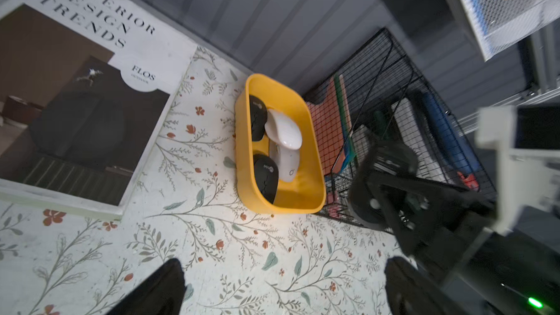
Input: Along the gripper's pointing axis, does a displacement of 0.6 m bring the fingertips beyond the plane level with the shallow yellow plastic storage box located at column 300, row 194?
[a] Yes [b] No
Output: [a]
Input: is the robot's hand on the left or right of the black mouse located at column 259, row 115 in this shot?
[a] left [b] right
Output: [b]
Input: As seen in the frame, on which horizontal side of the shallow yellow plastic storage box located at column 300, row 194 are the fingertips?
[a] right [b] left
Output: [b]
